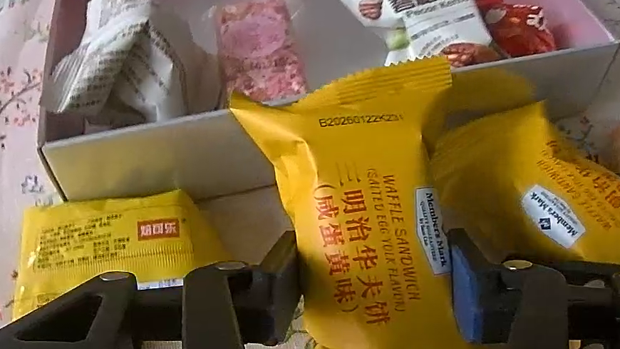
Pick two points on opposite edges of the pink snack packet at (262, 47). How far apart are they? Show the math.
Real size ≈ 3.4 cm
Endpoints: (218, 55), (294, 42)
Size in the image = √((294 - 218)² + (55 - 42)²) = 77 px
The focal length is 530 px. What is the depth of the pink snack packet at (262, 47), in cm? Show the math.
Distance from the camera = focal length × real size / size in the image = 530 × 3.4 / 77 = 23.4 cm
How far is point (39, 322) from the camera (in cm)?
7.0
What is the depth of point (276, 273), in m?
0.11
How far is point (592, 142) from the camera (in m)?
0.25
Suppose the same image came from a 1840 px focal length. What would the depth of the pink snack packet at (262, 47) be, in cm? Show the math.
Distance from the camera = focal length × real size / size in the image = 1840 × 3.4 / 77 = 81.2 cm
